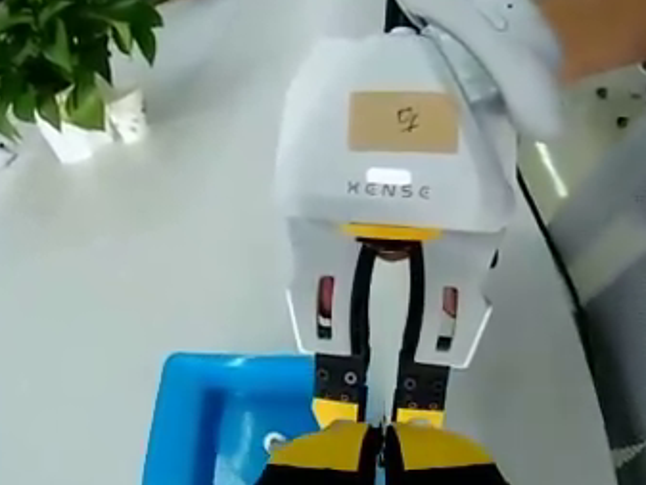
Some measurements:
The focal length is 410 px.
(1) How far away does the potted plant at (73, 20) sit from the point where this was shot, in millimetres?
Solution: 332 mm
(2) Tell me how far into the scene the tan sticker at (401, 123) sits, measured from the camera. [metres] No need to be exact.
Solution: 0.09 m
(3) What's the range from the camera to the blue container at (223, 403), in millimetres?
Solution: 265 mm
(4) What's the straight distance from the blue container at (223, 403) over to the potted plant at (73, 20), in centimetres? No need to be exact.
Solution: 47 cm
